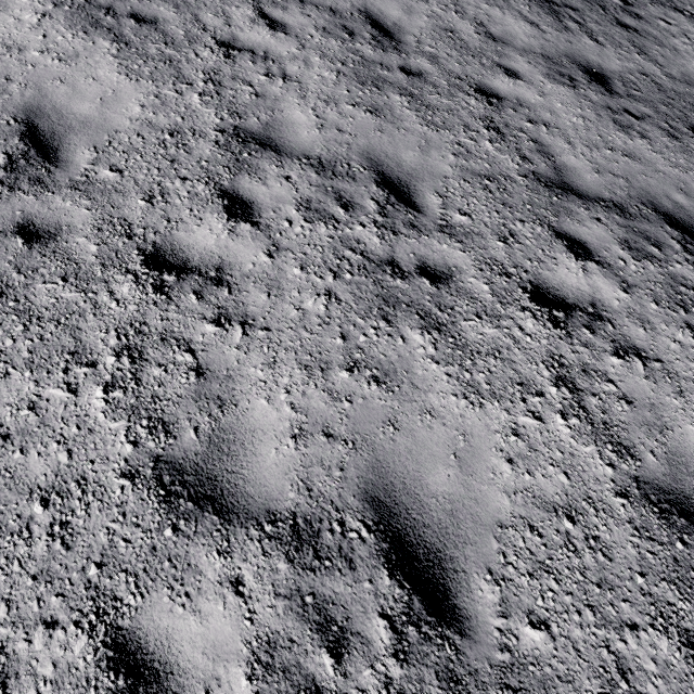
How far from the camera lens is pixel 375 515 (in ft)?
9.04

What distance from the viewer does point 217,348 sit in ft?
10.5

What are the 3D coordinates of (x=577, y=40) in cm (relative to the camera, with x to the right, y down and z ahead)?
(488, -649, 735)

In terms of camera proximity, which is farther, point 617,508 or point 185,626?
point 617,508

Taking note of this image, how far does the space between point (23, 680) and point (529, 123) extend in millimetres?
8255

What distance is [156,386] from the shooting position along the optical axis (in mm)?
3002

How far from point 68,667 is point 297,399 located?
224cm

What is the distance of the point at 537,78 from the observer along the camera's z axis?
20.7 feet

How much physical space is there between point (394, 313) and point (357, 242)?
99cm

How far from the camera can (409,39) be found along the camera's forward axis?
624 centimetres

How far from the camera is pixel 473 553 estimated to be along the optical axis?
2729mm

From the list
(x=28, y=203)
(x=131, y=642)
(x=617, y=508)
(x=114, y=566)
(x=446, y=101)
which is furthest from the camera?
(x=446, y=101)

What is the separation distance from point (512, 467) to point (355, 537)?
4.93 feet

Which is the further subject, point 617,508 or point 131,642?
point 617,508

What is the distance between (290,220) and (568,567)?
13.7 ft

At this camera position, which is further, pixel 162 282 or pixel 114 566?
pixel 162 282

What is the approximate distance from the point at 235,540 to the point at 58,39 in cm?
676

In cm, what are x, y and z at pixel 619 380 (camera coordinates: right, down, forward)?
(280, 34, 356)

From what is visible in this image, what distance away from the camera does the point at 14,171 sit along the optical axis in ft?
12.4

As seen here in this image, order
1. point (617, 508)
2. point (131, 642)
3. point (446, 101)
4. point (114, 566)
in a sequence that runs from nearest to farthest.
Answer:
point (131, 642), point (114, 566), point (617, 508), point (446, 101)

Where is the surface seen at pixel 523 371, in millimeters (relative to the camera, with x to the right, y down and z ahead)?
(1772, 245, 3490)

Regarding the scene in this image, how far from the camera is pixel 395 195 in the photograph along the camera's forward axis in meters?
4.36

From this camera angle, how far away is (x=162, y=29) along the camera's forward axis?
520 cm
